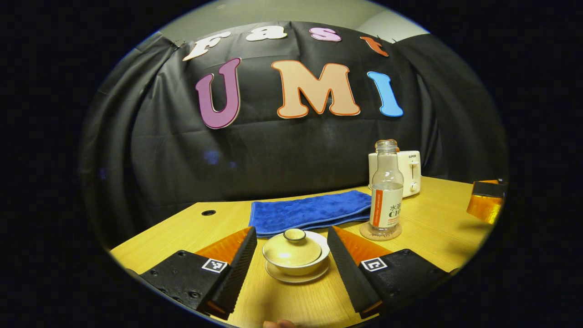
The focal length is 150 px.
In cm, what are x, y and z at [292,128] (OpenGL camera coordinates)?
(0.6, 15.9, -51.2)

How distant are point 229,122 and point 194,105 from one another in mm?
235

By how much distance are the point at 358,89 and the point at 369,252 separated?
67.8 centimetres

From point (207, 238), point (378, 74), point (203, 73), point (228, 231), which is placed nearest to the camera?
point (207, 238)

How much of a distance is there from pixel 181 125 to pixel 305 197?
0.639 m

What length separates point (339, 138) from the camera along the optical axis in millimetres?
530

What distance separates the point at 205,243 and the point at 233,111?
0.457 m

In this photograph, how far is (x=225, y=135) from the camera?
50.8 centimetres

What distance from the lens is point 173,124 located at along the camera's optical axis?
472mm

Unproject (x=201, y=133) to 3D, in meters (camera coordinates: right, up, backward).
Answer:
(-0.367, 0.154, -0.503)

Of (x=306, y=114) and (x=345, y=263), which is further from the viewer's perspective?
(x=306, y=114)

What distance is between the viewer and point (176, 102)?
1.512 feet

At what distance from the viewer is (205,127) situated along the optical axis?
502 millimetres

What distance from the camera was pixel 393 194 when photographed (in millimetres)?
189

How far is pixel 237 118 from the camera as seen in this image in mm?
495

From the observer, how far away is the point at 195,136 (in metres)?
0.501

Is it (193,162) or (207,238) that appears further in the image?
(193,162)

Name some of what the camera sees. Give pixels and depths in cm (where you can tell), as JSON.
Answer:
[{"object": "table", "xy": [432, 223]}, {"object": "teacup", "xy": [296, 259], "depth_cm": 12.6}]
